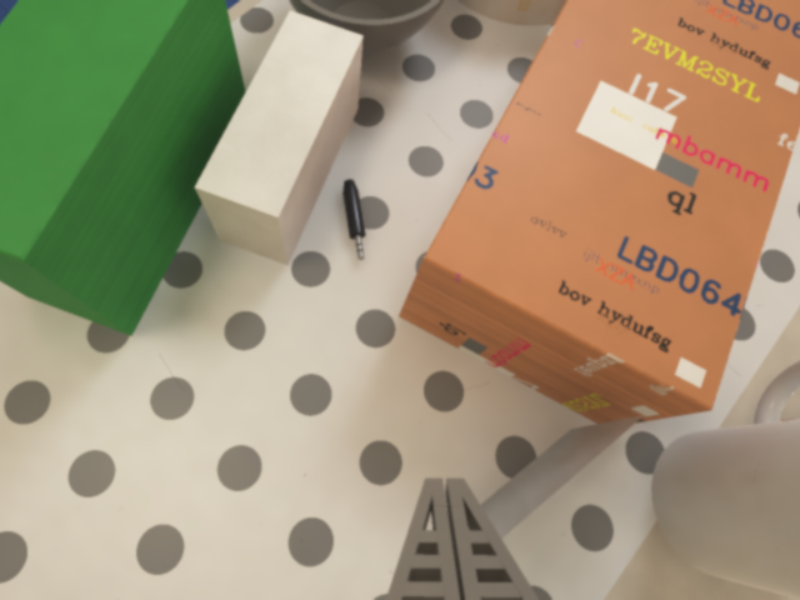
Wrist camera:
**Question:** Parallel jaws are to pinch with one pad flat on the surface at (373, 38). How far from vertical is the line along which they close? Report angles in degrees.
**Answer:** 72

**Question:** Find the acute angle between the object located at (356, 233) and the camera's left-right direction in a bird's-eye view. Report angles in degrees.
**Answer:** 80

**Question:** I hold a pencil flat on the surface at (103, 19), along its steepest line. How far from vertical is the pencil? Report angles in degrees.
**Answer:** 90

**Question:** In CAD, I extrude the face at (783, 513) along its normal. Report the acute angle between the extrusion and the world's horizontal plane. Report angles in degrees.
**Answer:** 0

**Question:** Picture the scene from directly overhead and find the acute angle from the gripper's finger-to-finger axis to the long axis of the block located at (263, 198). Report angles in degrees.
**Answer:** 71

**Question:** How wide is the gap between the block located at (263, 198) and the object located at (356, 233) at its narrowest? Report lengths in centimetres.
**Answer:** 1.1

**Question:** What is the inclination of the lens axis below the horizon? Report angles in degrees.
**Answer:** 71

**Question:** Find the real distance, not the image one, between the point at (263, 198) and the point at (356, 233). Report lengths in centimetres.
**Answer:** 6.7

